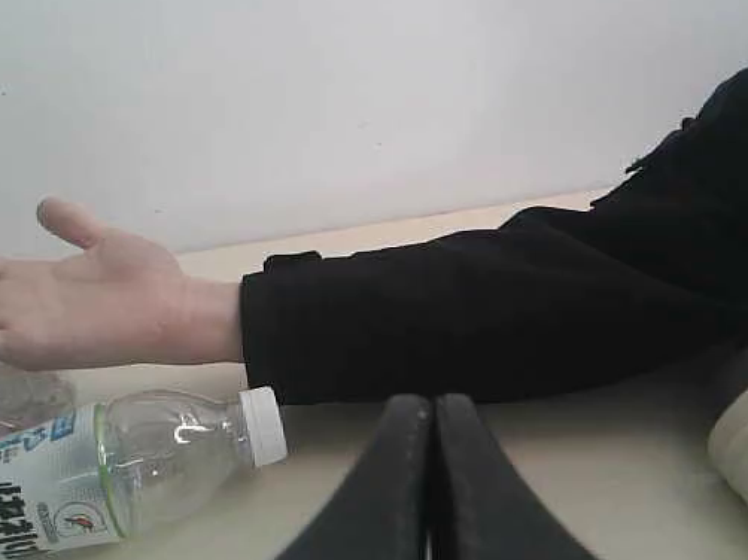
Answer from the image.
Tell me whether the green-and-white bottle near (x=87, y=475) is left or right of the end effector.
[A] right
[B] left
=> [B]
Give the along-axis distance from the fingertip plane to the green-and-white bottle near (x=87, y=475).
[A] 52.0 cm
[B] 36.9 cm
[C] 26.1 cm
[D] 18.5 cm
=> [D]
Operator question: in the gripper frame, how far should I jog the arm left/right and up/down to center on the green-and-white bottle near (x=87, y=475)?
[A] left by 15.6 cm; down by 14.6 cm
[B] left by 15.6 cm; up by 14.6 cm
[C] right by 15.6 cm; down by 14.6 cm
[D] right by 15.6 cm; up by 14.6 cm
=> [A]
